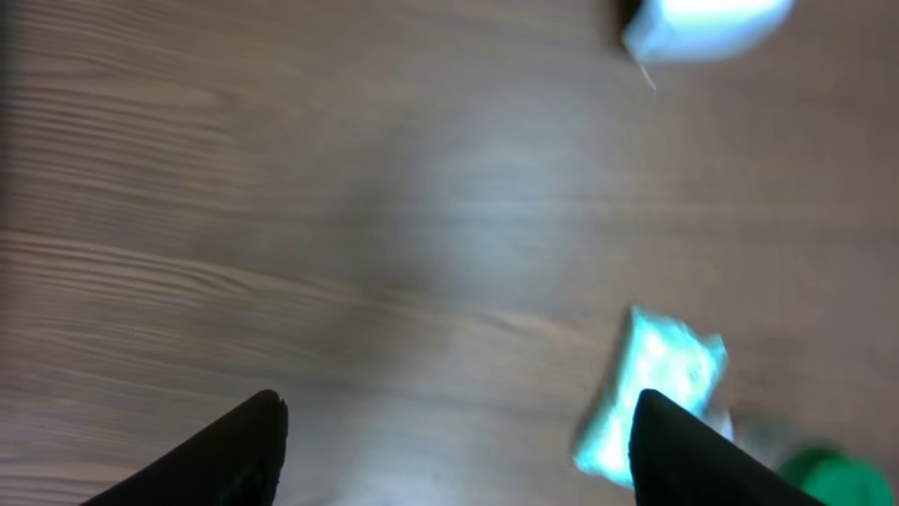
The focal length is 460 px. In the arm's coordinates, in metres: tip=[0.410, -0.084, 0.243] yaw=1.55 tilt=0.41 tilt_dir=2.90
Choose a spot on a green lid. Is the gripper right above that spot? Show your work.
Green lid: pixel (835, 477)
Where the gripper would land: (417, 281)
Offset right in the picture ≈ 0.266 m
Offset up in the picture ≈ -0.116 m
Picture right, in the arm's axes = (cos(yaw), sin(yaw)) = (cos(1.55), sin(1.55)) = (0.021, 1.000)
Picture up, in the arm's axes = (-sin(yaw), cos(yaw)) = (-1.000, 0.021)
Move = offset right * picture right + offset up * picture up = 0.266 * (0.021, 1.000) + (-0.116) * (-1.000, 0.021) = (0.122, 0.264) m
Target = tip + move = (0.410, -0.084) + (0.122, 0.264) = (0.532, 0.180) m
Distance to move = sqrt(0.122^2 + 0.264^2) = 0.291 m
Lined up (within 0.02 m)? 0.291 >= 0.02, so no
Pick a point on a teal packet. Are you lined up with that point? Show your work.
Teal packet: pixel (672, 363)
Where the gripper would land: (417, 281)
Offset right in the picture ≈ 0.193 m
Offset up in the picture ≈ -0.061 m
Picture right, in the arm's axes = (cos(yaw), sin(yaw)) = (cos(1.55), sin(1.55)) = (0.021, 1.000)
Picture up, in the arm's axes = (-sin(yaw), cos(yaw)) = (-1.000, 0.021)
Move = offset right * picture right + offset up * picture up = 0.193 * (0.021, 1.000) + (-0.061) * (-1.000, 0.021) = (0.065, 0.192) m
Target = tip + move = (0.410, -0.084) + (0.065, 0.192) = (0.475, 0.108) m
Distance to move = sqrt(0.065^2 + 0.192^2) = 0.203 m
Lined up (within 0.02 m)? 0.203 >= 0.02, so no
